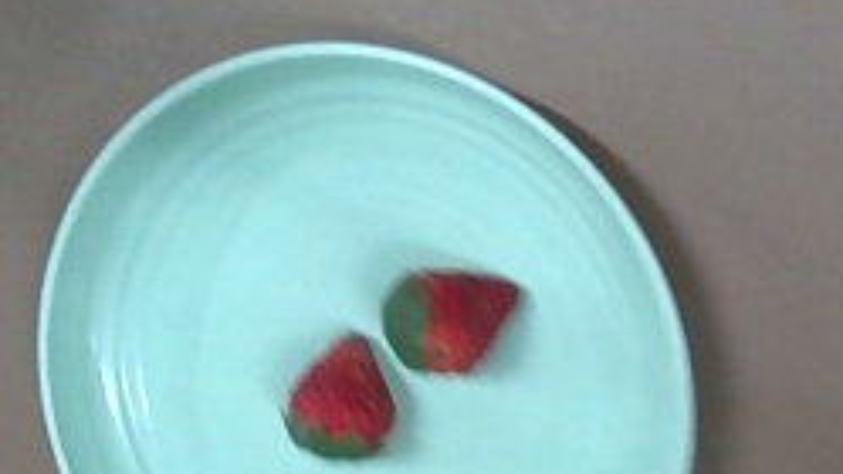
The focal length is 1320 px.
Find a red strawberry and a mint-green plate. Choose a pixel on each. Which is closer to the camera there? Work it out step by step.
Red strawberry: pixel (448, 319), depth ≈ 35.4 cm
Mint-green plate: pixel (238, 235), depth ≈ 39.1 cm
Comparison: 35.4 < 39.1
Closer to the camera: red strawberry
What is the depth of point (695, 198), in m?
0.360
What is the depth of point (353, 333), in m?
0.386
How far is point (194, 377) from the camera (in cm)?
40.7
